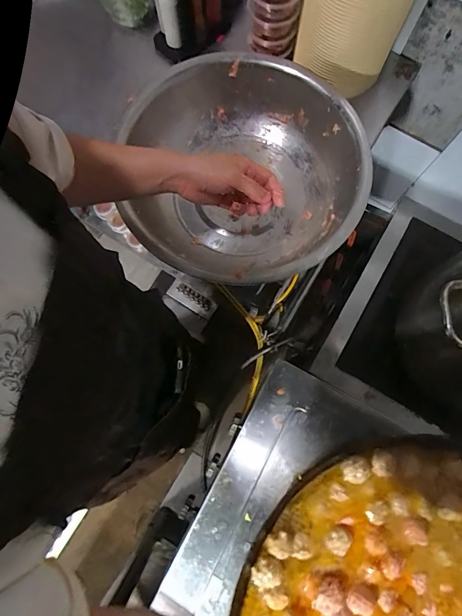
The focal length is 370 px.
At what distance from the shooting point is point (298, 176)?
63.1cm

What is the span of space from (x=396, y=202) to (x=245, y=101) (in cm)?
62.4

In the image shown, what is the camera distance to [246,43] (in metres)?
0.65

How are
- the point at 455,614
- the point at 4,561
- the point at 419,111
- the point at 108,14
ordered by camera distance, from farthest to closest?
the point at 419,111
the point at 108,14
the point at 455,614
the point at 4,561

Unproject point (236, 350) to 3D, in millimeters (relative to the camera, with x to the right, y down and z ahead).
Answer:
(20, 145, 1279)

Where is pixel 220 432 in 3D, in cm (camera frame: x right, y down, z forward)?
(-3.0, 40.0, 121.8)

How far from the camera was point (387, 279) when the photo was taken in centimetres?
94.7

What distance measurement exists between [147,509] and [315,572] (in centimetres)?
91.2

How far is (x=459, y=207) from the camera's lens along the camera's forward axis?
3.031 feet

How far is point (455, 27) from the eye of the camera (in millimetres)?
596

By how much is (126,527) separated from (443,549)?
1043mm

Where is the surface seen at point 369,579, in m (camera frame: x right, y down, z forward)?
(0.169, 0.328, 0.461)

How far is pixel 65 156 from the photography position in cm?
39.7

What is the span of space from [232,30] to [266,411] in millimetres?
697

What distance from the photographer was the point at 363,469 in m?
0.47

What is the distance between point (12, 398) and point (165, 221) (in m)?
0.41

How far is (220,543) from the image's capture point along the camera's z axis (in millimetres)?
612

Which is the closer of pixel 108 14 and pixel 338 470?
pixel 338 470

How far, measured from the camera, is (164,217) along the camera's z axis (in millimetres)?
606

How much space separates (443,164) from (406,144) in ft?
0.34

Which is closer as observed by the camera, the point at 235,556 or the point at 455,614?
the point at 455,614

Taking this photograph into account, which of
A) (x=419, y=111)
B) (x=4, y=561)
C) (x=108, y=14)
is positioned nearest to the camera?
(x=4, y=561)

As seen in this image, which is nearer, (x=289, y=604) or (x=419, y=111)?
(x=289, y=604)
